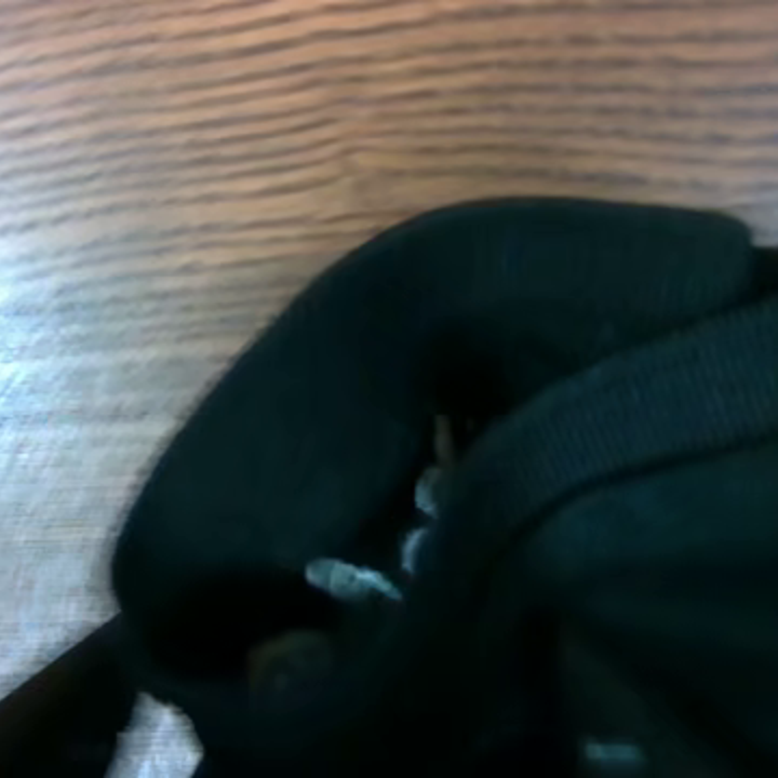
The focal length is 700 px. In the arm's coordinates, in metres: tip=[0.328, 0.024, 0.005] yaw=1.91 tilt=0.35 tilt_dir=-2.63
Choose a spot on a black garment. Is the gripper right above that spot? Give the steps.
Black garment: pixel (731, 593)
Spot straight below the gripper: (353, 629)
Offset right in the image ≈ 0.055 m
Offset up in the image ≈ 0.004 m
Image right, in the arm's axes = (cos(yaw), sin(yaw)) = (cos(1.91), sin(1.91)) = (-0.333, 0.943)
Image up, in the arm's axes = (-sin(yaw), cos(yaw)) = (-0.943, -0.333)
Move = offset right × image right + offset up × image up = 0.055 × (-0.333, 0.943) + 0.004 × (-0.943, -0.333) = (-0.022, 0.051) m
Goal = tip + move = (0.328, 0.024) + (-0.022, 0.051) = (0.306, 0.075) m
Length of the move = √((-0.022)² + 0.051²) = 0.056 m
Lined up (within 0.02 m)? 0.056 ≥ 0.02, so no
